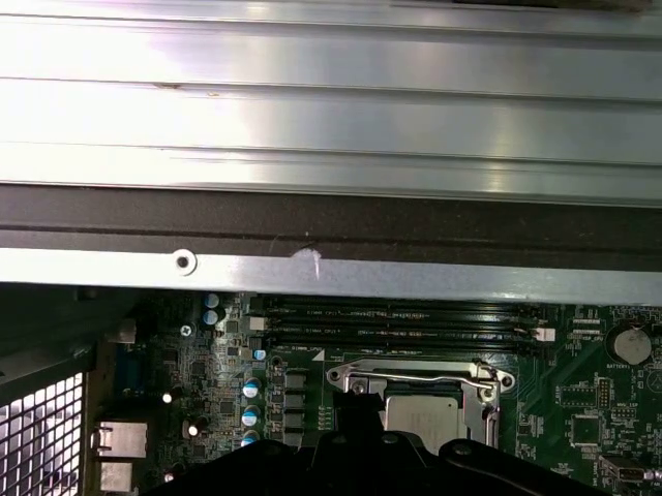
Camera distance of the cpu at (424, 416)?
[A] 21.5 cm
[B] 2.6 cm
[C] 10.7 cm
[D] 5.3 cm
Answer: A
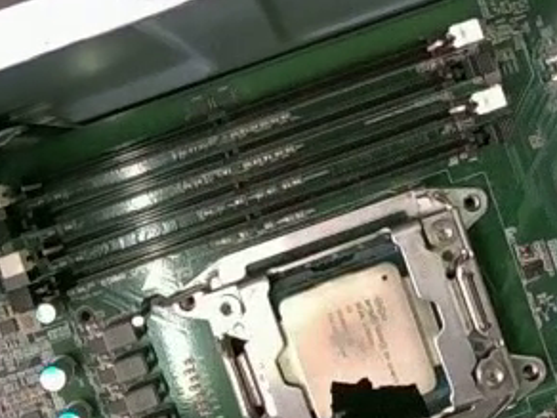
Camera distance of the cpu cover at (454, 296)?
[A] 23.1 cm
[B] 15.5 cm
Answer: A
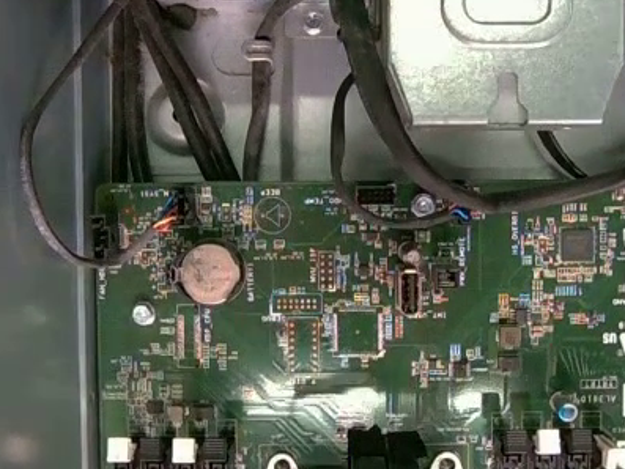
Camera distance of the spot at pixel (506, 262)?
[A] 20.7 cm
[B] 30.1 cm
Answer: A
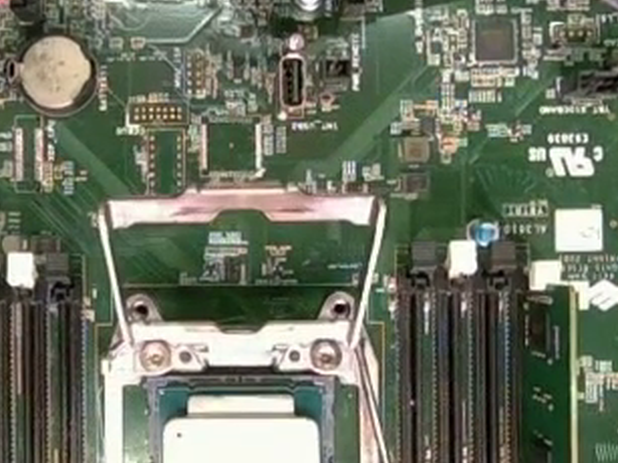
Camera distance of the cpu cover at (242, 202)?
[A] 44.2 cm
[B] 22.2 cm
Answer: B
